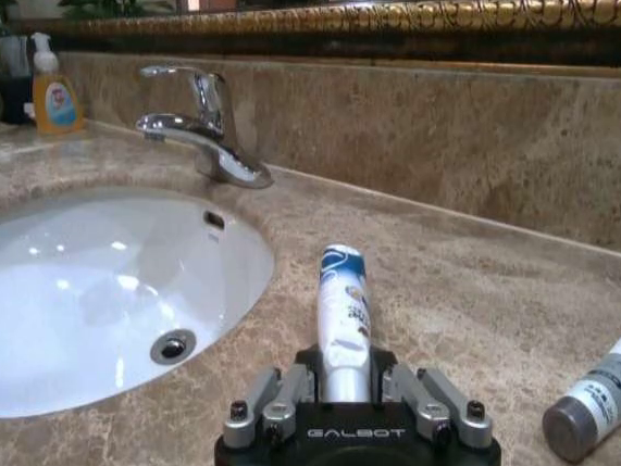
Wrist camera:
the small white tube at [342, 316] z distance from camera: 21.8 centimeters
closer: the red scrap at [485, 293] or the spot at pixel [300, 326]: not visible
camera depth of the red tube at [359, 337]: can't see any red tube
